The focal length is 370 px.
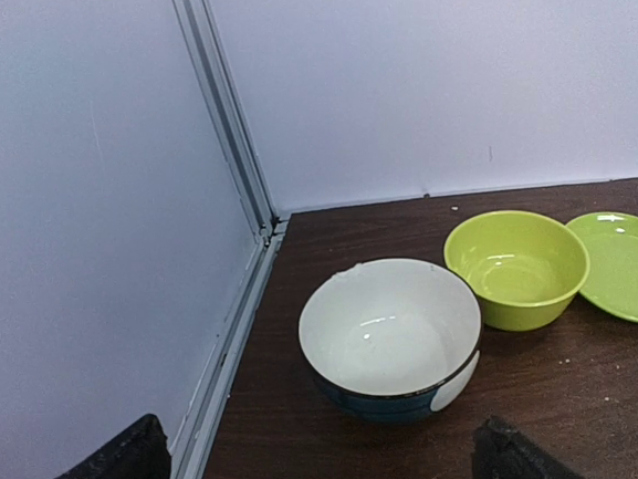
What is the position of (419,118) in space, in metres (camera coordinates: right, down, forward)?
(0.122, -0.146, 0.424)

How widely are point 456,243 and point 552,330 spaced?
105 mm

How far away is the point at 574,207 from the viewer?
0.36 meters

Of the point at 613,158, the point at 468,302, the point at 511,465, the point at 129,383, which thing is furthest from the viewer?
the point at 613,158

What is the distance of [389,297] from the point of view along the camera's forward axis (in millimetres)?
260

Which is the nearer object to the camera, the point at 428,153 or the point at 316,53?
the point at 316,53

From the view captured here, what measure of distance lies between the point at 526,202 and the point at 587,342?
8.37 inches

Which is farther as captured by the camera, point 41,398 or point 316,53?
point 316,53

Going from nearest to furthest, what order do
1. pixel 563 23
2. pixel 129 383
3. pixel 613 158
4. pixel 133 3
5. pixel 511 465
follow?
pixel 511 465
pixel 129 383
pixel 133 3
pixel 563 23
pixel 613 158

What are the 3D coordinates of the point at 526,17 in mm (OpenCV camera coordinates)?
(236, -254, 327)

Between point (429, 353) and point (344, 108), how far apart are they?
30.9 centimetres

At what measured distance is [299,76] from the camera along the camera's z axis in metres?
0.42

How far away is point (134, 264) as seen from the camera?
0.27 m

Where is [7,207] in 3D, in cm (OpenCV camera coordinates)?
(-17.7, -2.0, 16.0)

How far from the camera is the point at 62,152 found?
20.4 cm

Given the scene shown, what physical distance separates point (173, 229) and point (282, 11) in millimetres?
273

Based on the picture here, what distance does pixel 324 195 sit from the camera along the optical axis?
501 mm

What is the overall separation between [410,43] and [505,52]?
113 millimetres

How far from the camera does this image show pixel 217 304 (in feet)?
1.24

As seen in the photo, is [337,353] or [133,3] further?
[133,3]

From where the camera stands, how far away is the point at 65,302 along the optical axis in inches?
7.67

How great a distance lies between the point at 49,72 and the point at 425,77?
0.38 meters

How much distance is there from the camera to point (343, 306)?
0.840ft
